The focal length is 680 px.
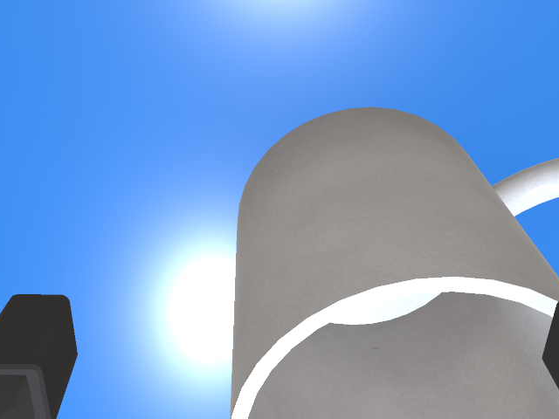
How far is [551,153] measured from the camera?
202mm

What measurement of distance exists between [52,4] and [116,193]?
0.185ft

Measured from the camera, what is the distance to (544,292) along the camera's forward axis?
11.9cm

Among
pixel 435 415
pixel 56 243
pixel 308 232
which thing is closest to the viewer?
pixel 308 232

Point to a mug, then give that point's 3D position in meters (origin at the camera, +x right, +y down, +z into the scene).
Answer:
(389, 237), at (0.020, 0.005, 0.129)

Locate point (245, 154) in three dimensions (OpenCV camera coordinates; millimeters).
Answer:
(-10, -16, 199)

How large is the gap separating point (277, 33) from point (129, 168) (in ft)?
0.190

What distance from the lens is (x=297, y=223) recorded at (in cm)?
14.8

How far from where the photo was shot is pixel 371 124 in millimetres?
181

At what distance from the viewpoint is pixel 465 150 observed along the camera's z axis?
0.201 m

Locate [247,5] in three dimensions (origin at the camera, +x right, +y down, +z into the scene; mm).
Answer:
(-8, -54, 179)

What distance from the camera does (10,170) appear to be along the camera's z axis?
0.650 ft

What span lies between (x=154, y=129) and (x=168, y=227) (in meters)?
0.032

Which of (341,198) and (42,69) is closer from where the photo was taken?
(341,198)

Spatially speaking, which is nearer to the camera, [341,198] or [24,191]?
[341,198]

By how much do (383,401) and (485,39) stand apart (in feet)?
0.337

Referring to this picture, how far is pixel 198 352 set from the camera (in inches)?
9.10

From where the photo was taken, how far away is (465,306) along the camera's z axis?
8.03 inches
